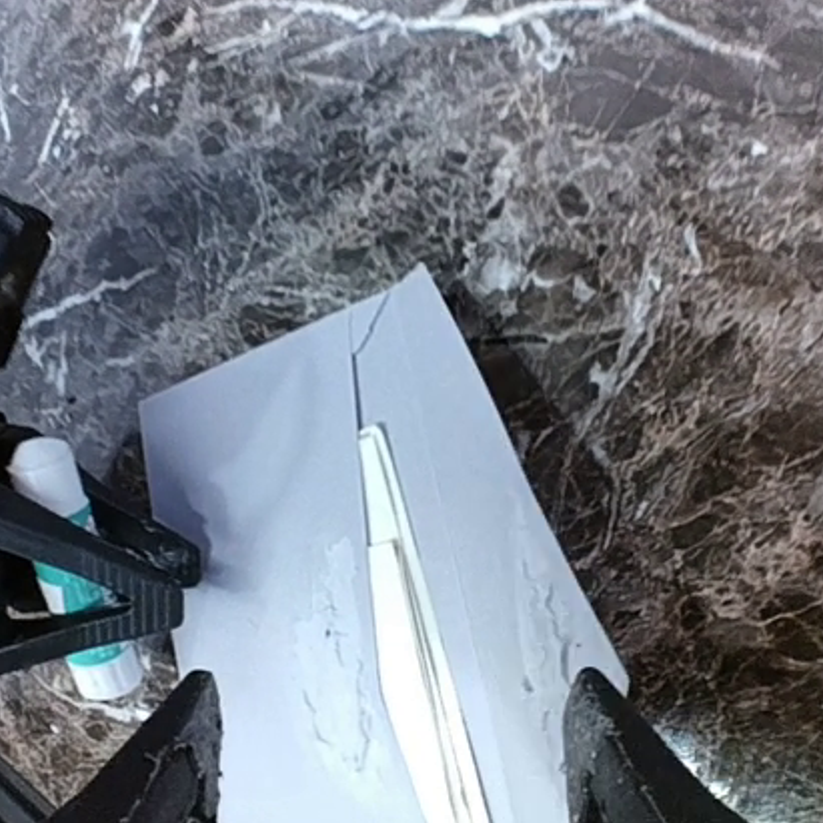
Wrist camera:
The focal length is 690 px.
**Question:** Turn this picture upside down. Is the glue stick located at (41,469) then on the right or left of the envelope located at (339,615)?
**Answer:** right

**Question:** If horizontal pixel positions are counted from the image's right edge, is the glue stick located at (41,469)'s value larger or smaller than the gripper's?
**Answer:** larger

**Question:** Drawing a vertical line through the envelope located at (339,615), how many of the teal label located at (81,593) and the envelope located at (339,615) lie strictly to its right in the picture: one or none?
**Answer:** none

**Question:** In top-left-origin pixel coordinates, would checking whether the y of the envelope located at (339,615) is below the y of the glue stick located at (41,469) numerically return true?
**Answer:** no

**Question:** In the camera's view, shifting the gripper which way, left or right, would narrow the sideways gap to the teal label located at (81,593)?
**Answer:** left

